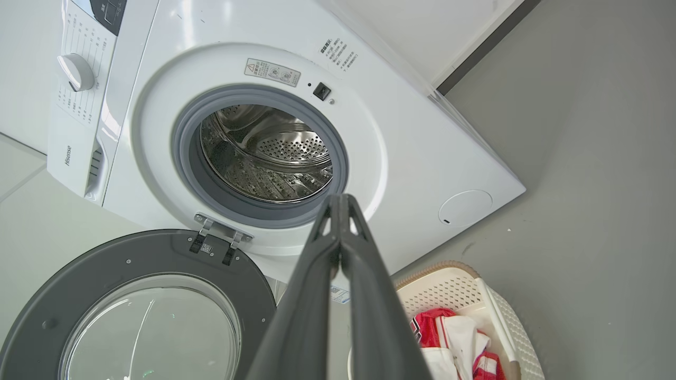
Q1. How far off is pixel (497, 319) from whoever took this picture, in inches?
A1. It's about 13.7in away.

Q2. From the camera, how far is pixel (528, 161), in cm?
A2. That's 59.5cm.

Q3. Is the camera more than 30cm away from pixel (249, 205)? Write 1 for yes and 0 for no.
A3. 1

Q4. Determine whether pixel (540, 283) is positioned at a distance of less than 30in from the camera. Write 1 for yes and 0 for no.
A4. 1

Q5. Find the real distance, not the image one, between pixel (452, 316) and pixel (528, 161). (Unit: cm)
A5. I'd say 39.4cm.

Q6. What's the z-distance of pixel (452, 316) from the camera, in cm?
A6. Approximately 51.4cm.

